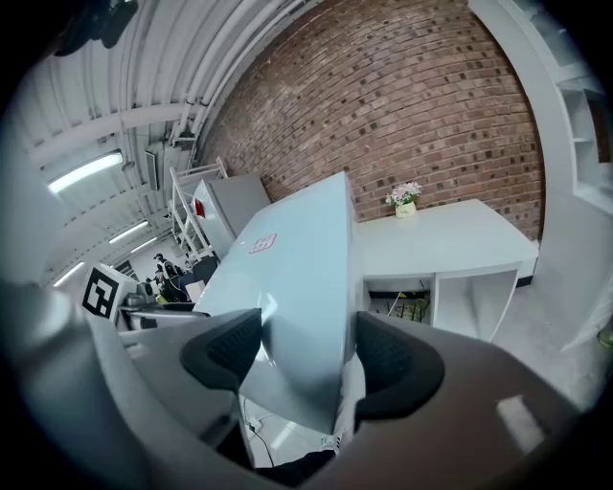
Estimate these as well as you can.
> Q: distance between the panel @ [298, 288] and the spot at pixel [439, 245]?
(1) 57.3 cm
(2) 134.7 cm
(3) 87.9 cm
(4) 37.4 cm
(1) 57.3 cm
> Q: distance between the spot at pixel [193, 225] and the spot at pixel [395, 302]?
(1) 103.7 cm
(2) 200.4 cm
(2) 200.4 cm
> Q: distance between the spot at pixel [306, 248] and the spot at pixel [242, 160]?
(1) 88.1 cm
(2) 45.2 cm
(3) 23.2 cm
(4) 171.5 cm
(4) 171.5 cm
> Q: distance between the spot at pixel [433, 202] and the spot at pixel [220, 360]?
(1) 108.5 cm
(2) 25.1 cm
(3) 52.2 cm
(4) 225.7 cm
(1) 108.5 cm
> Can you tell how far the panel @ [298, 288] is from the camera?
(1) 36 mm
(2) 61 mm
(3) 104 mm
(3) 104 mm
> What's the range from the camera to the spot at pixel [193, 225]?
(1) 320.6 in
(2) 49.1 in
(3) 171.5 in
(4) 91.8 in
(2) 49.1 in
